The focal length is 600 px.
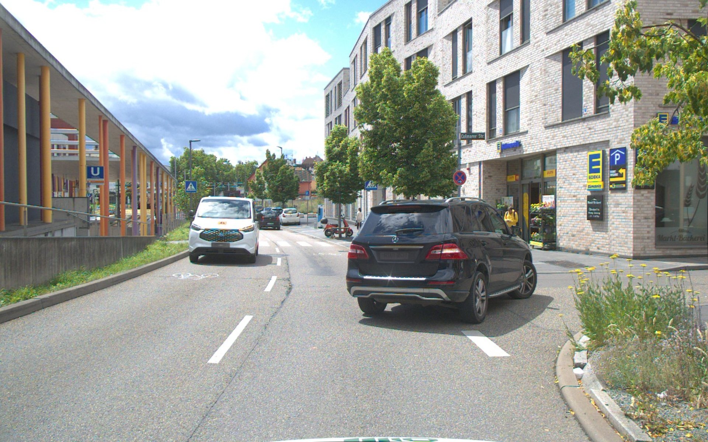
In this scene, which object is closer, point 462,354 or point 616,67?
point 616,67

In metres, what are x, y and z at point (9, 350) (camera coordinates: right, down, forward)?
(-3.77, 1.37, 6.40)

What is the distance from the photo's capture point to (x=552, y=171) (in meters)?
23.2

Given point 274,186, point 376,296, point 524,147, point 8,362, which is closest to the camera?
point 8,362

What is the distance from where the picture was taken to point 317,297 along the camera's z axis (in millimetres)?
11196

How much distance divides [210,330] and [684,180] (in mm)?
16113

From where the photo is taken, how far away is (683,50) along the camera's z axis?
159 inches

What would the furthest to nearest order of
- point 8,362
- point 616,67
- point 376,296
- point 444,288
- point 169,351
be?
point 376,296 > point 444,288 > point 169,351 > point 8,362 > point 616,67

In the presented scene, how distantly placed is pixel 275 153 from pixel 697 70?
57.5 meters

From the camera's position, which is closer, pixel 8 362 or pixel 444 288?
pixel 8 362

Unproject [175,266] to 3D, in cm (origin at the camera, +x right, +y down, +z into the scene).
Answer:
(-515, 129, 1663)

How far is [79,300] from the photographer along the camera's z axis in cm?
982

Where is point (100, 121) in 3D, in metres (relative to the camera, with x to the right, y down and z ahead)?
(-13.54, -4.78, 31.10)

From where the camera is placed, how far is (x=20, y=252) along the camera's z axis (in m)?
9.93

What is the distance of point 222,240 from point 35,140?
36.4 feet

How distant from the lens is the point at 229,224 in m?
17.5

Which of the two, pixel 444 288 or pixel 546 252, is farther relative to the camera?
pixel 546 252

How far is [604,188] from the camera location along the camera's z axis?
19393mm

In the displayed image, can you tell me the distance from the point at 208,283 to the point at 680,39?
10.7 metres

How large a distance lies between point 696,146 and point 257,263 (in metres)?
14.0

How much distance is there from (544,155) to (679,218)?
653 cm

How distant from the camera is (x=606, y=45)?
13.3ft

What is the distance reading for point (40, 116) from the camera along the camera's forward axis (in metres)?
22.5
